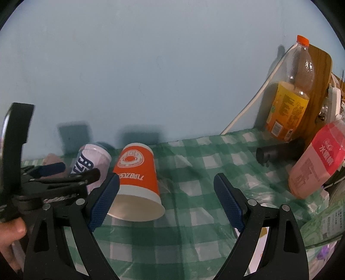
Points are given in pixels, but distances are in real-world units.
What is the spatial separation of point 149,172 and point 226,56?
23.1cm

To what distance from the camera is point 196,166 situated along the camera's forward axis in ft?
0.80

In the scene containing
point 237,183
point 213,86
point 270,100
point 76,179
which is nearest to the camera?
point 76,179

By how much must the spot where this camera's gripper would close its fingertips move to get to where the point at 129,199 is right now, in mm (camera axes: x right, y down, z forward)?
(-43, 28, 1)

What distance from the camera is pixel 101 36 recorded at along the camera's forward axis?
140mm

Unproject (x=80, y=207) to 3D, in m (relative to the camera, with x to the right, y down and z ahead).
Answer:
(-0.053, 0.041, 0.061)

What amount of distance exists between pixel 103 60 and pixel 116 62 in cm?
2.3

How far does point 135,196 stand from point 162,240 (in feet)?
0.31

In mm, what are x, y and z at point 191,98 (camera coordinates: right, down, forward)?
(44, -77, 239)

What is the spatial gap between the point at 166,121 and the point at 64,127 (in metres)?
0.24

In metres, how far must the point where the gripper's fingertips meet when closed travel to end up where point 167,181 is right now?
0.10

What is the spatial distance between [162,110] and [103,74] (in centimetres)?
13.0

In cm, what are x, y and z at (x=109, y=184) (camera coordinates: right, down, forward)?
(-4.4, 3.4, 9.0)

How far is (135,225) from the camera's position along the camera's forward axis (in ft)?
0.56

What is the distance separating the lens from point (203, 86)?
0.734ft

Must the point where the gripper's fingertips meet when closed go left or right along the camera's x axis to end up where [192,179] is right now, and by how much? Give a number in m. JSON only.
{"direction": "right", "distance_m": 0.042}

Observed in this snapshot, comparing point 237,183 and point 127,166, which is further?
point 237,183

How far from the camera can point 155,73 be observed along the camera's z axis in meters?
0.20

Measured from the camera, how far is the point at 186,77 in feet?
0.69

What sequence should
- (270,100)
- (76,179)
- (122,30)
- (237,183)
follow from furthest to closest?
1. (270,100)
2. (237,183)
3. (122,30)
4. (76,179)

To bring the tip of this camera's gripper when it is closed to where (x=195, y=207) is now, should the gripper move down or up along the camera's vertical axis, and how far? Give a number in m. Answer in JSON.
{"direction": "down", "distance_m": 0.069}

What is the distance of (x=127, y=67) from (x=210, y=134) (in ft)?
0.75

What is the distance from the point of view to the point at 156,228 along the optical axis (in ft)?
0.55

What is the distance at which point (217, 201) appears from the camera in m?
0.19

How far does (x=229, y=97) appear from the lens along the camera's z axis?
0.24 metres

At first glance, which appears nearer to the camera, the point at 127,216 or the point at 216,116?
the point at 127,216
